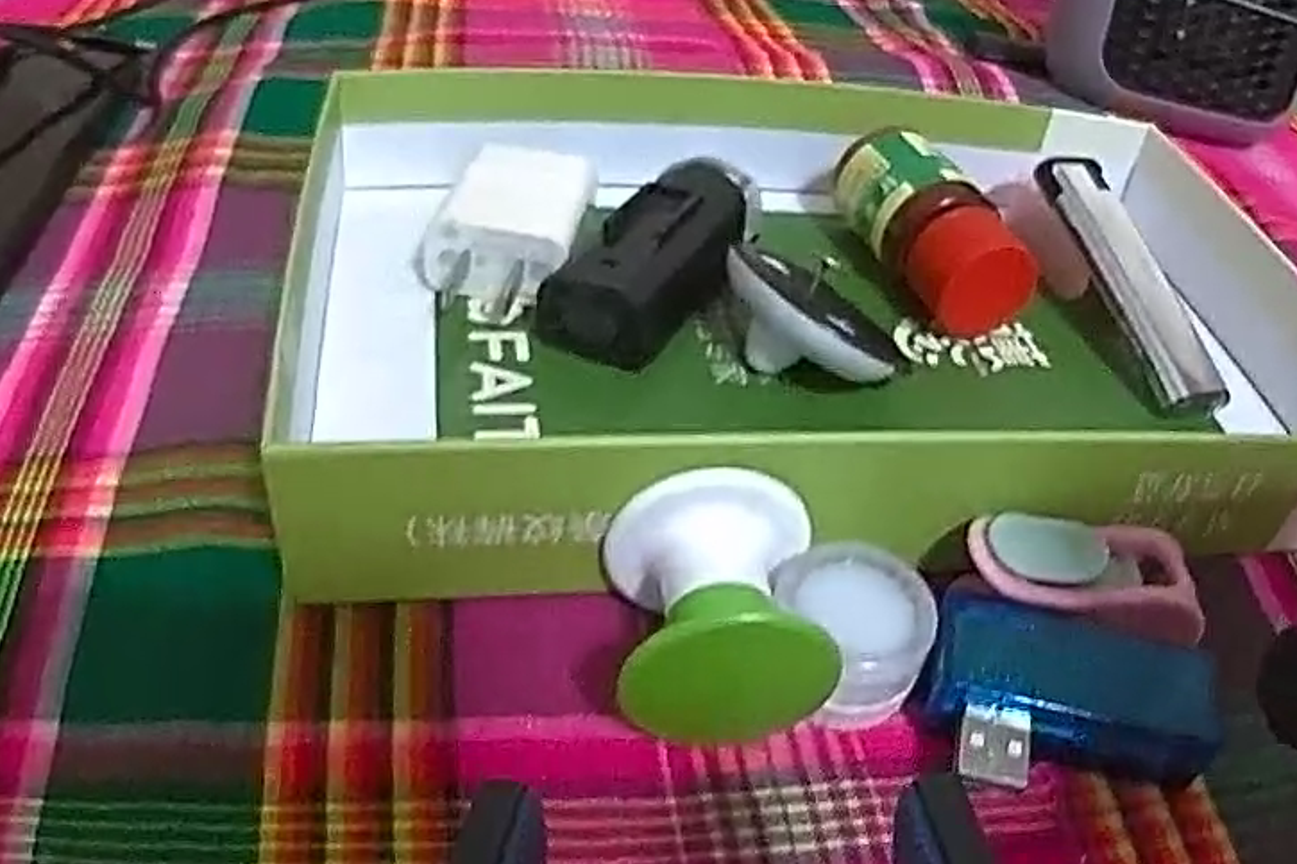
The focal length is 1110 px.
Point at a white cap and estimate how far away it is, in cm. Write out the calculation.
Location: (857, 634)
Edge pixels: (835, 543), (897, 710)
Size in the image = sqrt((897 - 835)**2 + (710 - 543)**2) = 178 px
True size ~ 2.9 cm
Depth = focal length * true size / size in the image = 1110 * 2.9 / 178 = 18.1 cm
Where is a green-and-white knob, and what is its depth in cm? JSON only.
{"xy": [723, 607], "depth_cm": 15.9}
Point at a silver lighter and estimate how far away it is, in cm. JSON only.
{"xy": [1144, 285], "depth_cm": 25.6}
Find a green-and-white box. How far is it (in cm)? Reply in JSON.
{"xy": [392, 544], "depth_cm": 17.0}
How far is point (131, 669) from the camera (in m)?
0.164
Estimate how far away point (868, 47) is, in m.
0.409
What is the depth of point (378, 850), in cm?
15.0
